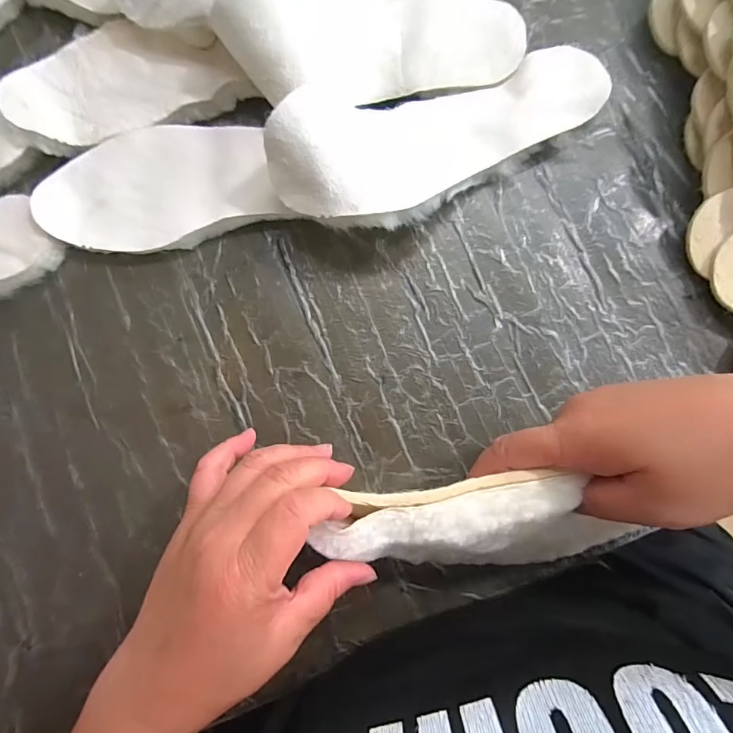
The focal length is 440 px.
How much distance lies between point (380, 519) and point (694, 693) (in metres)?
0.15

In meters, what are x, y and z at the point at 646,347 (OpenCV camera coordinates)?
(0.198, -0.014, 0.308)

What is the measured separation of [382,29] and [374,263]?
170 mm

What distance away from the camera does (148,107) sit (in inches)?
13.49

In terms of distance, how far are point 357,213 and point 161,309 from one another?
174 mm

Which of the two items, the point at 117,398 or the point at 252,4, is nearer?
the point at 252,4

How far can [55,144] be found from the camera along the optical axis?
34.3 cm

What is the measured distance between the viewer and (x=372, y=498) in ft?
0.78

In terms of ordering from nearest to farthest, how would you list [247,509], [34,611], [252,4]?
[247,509] < [252,4] < [34,611]

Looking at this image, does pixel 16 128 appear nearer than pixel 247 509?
No

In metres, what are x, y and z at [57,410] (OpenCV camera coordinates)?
(-0.241, 0.034, 0.339)

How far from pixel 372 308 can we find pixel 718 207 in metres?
0.24

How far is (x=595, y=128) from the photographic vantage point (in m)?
0.33

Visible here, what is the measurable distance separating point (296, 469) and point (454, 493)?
84 mm

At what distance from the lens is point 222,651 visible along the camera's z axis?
7.26 inches

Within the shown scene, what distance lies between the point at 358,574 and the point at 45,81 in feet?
1.44

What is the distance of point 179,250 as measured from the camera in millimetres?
347

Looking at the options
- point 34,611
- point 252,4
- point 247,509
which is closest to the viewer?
point 247,509

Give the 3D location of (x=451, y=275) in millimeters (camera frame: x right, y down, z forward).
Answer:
(64, -68, 327)

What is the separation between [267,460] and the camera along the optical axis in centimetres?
23.2

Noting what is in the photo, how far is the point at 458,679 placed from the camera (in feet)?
0.67

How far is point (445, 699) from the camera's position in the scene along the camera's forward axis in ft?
0.64

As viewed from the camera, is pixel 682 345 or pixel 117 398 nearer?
pixel 682 345
